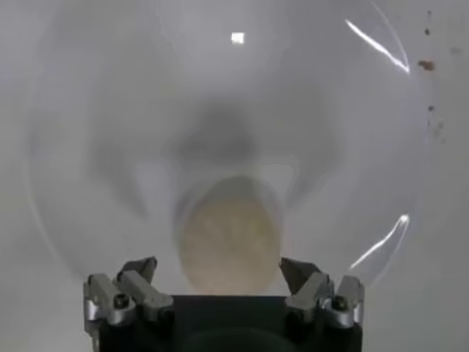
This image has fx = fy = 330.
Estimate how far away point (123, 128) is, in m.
0.264
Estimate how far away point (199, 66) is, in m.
0.268
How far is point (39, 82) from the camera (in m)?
0.259
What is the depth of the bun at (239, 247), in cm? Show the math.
Actual size ≈ 8.4 cm
Edge pixels: (179, 247), (279, 247)
Apparent size = 279 − 179 = 100 px
Depth = focal length × actual size ÷ apparent size = 330 × 8.4 ÷ 100 = 27.7 cm
